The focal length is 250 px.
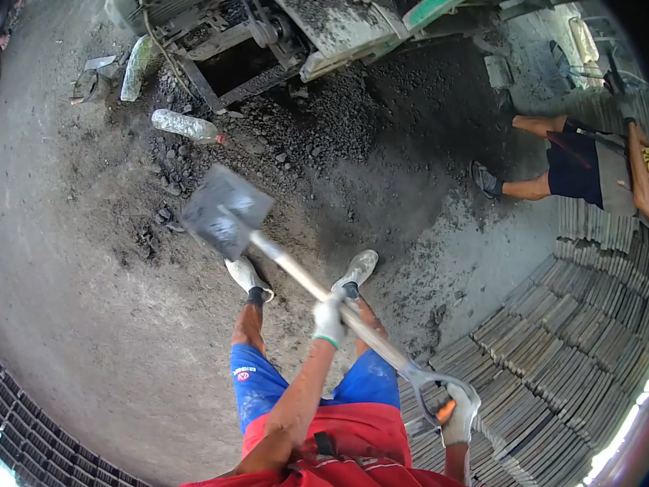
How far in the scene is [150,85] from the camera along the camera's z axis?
0.67 m

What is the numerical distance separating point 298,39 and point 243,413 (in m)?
1.07

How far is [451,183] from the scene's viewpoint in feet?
3.64

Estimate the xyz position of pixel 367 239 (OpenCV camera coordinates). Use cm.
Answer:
(18.8, -1.6, 107.6)

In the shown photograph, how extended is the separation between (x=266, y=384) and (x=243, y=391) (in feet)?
0.18

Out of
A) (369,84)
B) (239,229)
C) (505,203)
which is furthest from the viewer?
(505,203)

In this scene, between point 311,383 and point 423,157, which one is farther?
point 423,157

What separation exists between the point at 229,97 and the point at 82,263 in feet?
3.34

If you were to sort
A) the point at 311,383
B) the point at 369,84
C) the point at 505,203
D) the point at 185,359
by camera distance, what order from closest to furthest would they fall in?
the point at 311,383 < the point at 369,84 < the point at 185,359 < the point at 505,203

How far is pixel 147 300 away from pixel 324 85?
3.968ft

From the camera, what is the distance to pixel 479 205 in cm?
118.6

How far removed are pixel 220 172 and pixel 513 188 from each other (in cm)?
125.3

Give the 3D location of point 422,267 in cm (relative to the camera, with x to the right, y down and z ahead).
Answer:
(49.3, 11.9, 118.7)

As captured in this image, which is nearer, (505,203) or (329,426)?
(329,426)

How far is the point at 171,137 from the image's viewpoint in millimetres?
760

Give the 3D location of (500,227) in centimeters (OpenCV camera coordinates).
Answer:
(109.0, -10.1, 125.4)

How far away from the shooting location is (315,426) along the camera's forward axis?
0.42 m

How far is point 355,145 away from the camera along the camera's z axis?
37.57 inches

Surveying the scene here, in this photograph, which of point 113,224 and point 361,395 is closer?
point 361,395

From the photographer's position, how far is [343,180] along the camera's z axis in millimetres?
994

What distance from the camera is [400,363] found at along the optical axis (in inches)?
18.28

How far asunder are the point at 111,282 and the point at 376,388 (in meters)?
1.16

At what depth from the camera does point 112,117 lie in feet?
2.17
